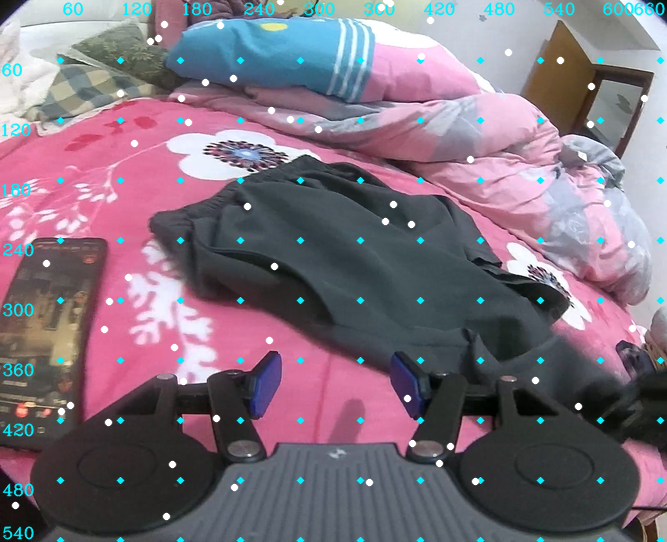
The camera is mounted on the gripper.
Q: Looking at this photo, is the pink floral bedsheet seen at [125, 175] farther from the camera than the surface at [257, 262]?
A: Yes
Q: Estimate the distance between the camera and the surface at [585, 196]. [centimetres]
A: 61.0cm
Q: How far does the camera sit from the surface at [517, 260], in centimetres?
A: 51.5cm
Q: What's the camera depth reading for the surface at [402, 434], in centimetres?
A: 16.9cm
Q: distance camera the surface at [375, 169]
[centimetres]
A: 58.1cm
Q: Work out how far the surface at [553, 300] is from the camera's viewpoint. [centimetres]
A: 34.0cm
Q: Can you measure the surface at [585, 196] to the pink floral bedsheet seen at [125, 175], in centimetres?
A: 98.0cm
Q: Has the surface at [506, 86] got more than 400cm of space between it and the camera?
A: No
